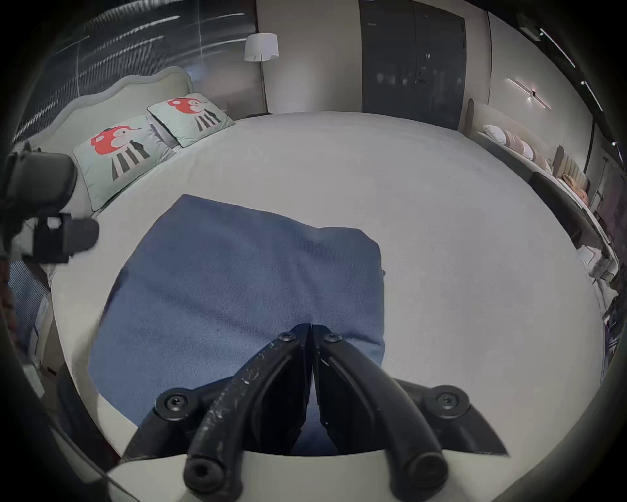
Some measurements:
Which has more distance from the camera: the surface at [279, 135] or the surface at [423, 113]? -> The surface at [423, 113]
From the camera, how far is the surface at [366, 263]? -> Around 15.5 centimetres
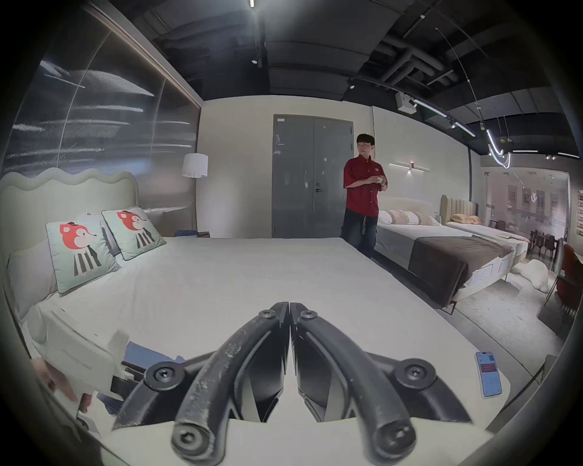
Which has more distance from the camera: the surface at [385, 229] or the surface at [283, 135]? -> The surface at [283, 135]
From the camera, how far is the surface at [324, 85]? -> Around 213.5 centimetres
